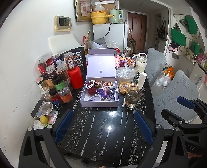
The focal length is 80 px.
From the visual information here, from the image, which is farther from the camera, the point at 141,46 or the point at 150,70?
the point at 141,46

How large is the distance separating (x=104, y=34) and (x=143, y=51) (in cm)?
310.1

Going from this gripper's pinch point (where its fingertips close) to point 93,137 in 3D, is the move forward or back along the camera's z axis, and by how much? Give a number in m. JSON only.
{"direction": "forward", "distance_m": 0.209}

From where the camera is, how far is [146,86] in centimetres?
57.9

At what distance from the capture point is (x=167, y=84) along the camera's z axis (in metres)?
1.422

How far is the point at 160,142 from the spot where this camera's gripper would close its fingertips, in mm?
101

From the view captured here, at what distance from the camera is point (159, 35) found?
4.578ft

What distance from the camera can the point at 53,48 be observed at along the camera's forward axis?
47.9 centimetres

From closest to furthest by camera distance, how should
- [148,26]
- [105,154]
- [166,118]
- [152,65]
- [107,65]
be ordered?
[166,118] → [105,154] → [107,65] → [152,65] → [148,26]

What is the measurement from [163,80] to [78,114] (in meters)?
1.891

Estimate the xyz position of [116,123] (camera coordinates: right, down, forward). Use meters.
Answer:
(0.069, 0.194, 0.389)

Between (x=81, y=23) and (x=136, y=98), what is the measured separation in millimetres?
1053

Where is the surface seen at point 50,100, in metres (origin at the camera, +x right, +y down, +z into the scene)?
(-0.373, 0.094, 0.471)

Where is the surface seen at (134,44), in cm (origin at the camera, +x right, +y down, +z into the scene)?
(51.3, -70.3, 109.0)

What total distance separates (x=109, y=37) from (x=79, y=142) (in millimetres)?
1239

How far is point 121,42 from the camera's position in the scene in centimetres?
101.7

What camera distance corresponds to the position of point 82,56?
1.842 ft

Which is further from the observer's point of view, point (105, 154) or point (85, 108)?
point (85, 108)

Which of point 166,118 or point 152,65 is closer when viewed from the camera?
point 166,118

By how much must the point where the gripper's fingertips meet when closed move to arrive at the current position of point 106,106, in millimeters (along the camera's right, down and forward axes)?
(21, 78, 330)

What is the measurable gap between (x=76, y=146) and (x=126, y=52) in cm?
103.3

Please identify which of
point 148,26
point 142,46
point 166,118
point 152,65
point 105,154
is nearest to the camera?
point 166,118

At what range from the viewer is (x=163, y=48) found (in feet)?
4.874

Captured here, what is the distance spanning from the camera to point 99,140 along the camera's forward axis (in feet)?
1.073

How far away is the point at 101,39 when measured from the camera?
0.678m

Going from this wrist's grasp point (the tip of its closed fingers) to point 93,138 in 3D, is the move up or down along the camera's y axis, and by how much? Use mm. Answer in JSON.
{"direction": "down", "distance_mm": 218}

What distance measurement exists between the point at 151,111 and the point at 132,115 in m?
0.134
